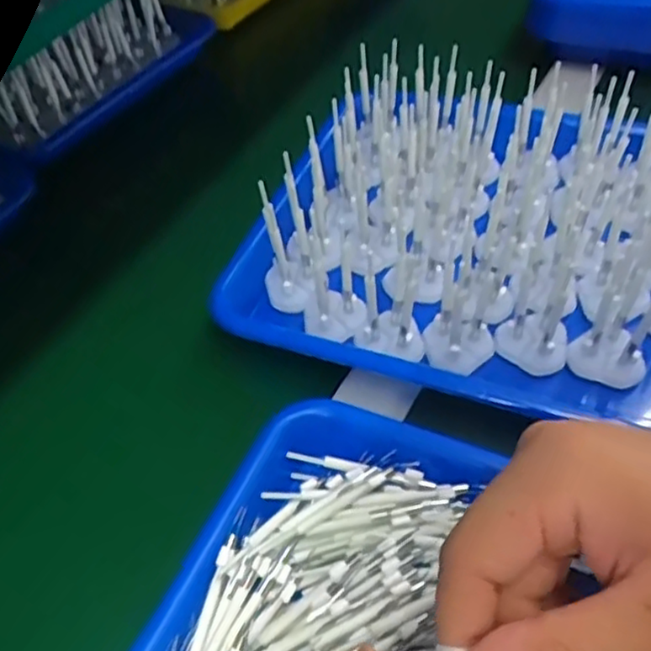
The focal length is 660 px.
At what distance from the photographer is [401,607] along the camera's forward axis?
0.863 feet

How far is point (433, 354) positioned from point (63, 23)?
393 millimetres

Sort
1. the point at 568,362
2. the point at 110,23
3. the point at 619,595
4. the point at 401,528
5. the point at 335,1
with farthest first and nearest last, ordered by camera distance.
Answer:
the point at 335,1
the point at 110,23
the point at 568,362
the point at 401,528
the point at 619,595

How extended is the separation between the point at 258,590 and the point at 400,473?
0.270 feet

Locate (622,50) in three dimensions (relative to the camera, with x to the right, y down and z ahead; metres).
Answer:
(0.225, -0.208, 0.521)

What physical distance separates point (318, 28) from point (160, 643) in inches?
27.00

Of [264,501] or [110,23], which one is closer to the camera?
[264,501]

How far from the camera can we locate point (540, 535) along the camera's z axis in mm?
197

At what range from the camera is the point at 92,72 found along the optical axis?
0.556 meters

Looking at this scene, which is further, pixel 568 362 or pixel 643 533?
pixel 568 362

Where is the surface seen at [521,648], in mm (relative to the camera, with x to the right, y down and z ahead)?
(55, 91, 184)

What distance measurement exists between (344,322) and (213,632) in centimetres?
17.9

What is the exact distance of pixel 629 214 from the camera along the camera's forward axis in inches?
16.48

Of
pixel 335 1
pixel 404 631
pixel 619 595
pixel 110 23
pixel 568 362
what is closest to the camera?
pixel 619 595

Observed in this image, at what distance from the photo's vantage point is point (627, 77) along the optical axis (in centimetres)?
40.1

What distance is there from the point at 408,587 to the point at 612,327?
17.5cm

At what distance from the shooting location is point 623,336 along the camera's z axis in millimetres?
358

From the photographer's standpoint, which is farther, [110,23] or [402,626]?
[110,23]

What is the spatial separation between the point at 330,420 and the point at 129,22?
427 mm

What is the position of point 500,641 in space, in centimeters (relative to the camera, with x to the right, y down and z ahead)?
(5.0, 9.0, 18.7)

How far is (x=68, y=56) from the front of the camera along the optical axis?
536 millimetres

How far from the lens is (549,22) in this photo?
52.5 centimetres

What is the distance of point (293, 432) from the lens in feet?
1.046
